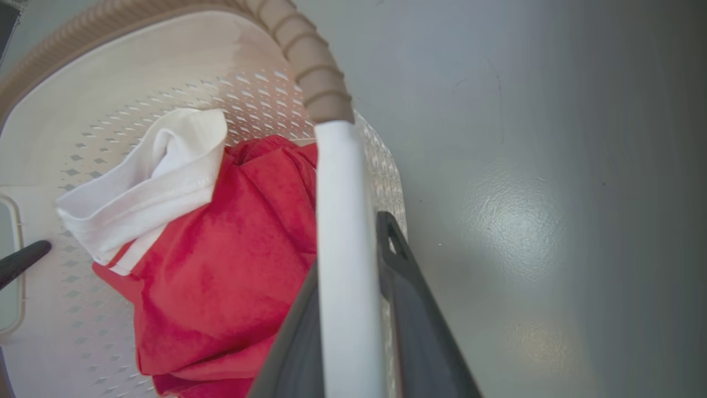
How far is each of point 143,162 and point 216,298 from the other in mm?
94

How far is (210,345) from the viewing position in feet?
0.52

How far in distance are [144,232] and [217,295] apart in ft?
0.21

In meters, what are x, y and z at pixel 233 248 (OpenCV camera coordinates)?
(-0.068, 0.029, 0.155)

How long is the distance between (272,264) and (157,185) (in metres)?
0.08

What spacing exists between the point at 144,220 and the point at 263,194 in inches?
2.91

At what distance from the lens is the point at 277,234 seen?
0.15 meters

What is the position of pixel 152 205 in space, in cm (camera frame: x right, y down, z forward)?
(-11.8, 0.4, 15.8)

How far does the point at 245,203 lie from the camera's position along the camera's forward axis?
0.16 metres

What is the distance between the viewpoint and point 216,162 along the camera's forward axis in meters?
0.16

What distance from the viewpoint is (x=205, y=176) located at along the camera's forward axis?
154 millimetres

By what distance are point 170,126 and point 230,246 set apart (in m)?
0.08

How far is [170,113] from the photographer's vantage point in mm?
161

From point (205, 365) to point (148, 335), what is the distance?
0.137 feet

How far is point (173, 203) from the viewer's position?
0.16 m

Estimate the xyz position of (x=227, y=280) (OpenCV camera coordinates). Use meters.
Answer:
(-0.071, 0.047, 0.153)

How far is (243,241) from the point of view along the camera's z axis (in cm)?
15.4

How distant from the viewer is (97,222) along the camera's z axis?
0.15 meters
